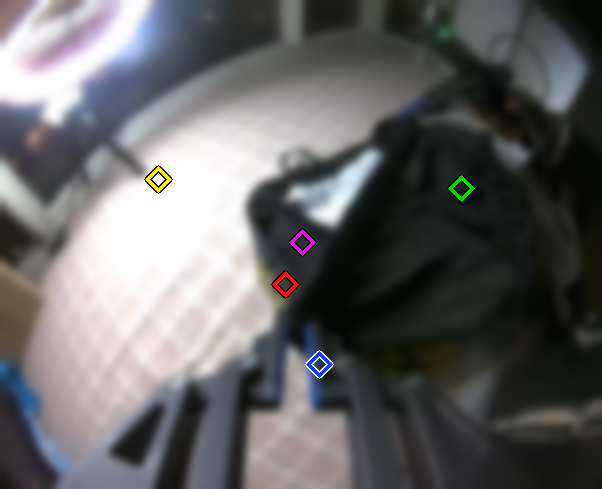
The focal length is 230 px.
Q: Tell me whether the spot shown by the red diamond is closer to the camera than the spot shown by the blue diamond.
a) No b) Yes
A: a
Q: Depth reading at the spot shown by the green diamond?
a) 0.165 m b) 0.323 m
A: a
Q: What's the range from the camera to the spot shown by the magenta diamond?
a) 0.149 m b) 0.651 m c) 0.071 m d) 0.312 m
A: a
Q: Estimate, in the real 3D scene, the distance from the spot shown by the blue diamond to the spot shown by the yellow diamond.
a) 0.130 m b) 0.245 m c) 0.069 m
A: b
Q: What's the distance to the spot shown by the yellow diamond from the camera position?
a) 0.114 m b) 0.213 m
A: b
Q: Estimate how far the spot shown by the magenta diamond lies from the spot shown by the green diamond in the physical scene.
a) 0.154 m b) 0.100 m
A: a
